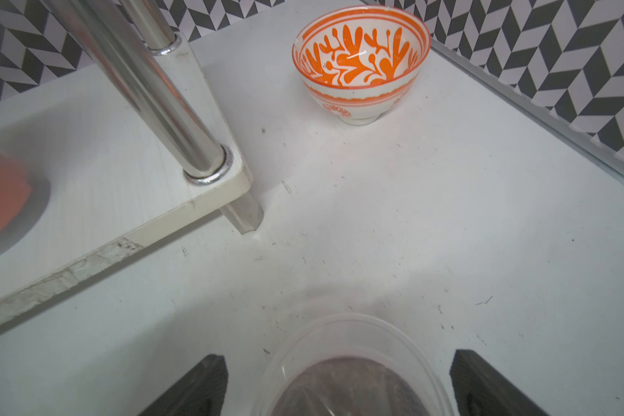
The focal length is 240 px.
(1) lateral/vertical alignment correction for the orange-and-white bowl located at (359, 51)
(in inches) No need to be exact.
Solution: 1 inch to the right / 5 inches up
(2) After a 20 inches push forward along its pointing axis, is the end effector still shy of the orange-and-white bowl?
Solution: nope
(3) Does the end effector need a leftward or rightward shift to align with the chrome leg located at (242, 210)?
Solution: left
